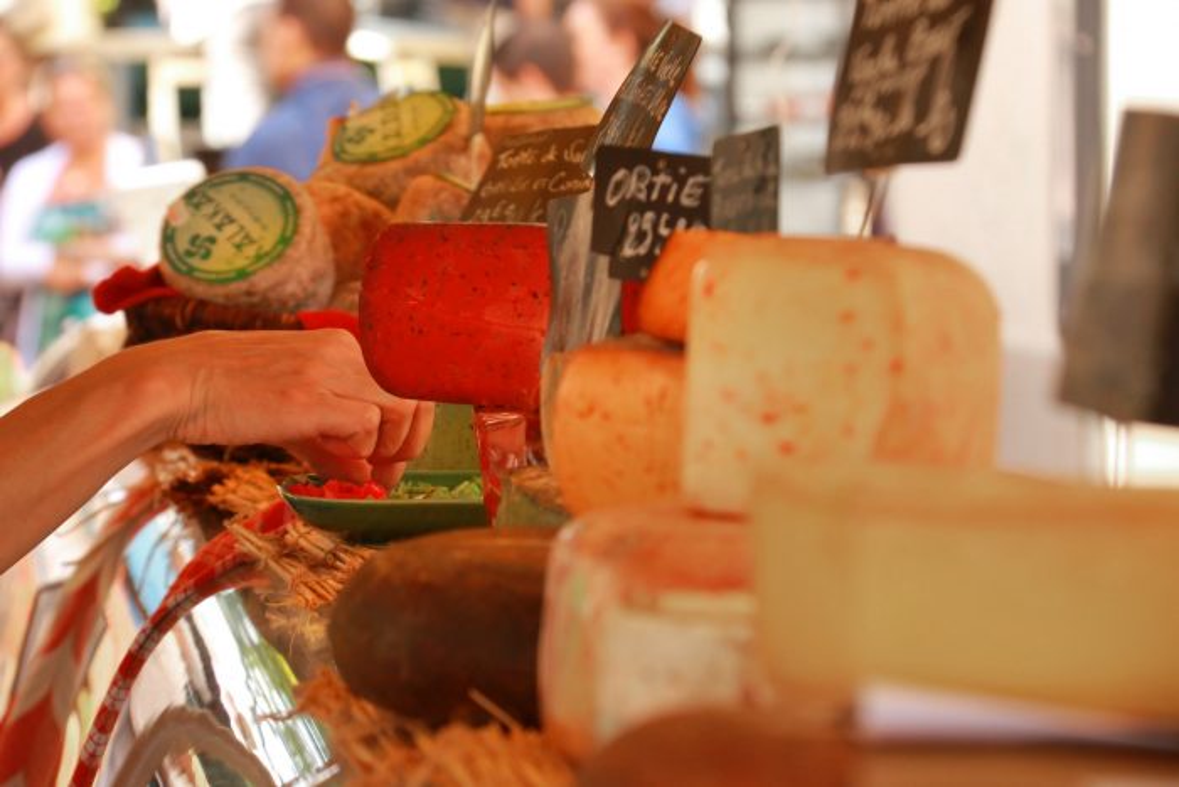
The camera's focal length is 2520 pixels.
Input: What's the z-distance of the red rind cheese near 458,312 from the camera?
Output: approx. 4.8 ft
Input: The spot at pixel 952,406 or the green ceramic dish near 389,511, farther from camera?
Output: the green ceramic dish near 389,511
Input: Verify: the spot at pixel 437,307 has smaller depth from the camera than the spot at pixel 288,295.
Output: yes
